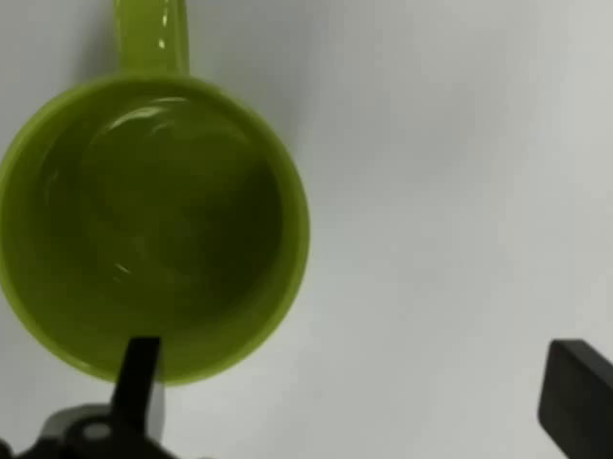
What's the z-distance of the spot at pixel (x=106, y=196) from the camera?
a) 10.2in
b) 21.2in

a) 10.2in

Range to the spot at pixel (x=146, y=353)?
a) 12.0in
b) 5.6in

b) 5.6in

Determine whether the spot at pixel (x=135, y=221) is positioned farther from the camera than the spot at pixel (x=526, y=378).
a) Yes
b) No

b) No

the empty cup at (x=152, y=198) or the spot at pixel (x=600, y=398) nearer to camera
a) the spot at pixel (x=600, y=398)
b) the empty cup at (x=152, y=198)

a) the spot at pixel (x=600, y=398)

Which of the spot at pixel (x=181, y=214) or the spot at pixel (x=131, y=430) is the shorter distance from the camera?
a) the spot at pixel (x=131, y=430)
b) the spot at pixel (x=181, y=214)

a) the spot at pixel (x=131, y=430)

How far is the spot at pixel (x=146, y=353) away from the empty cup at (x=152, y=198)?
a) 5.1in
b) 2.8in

a) 5.1in

